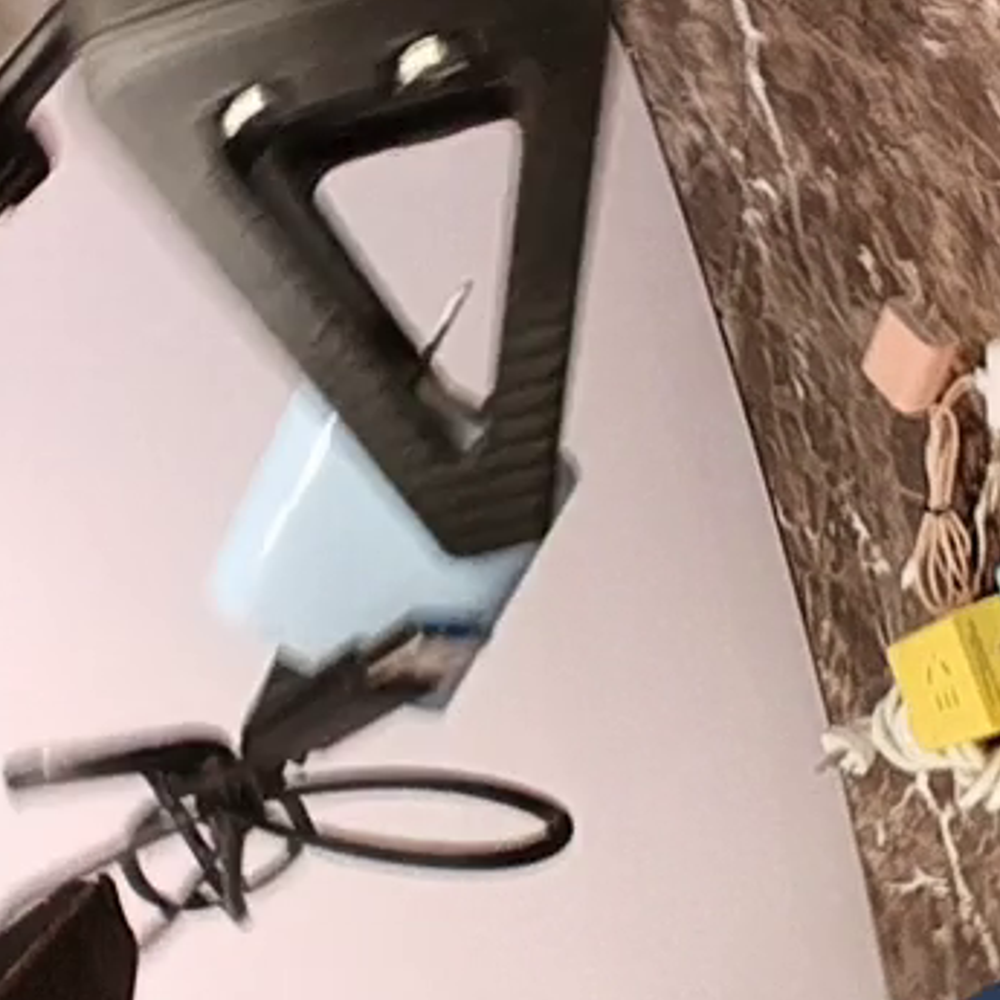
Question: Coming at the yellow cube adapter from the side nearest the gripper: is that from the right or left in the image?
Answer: Left.

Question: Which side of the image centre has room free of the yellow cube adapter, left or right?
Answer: Left.

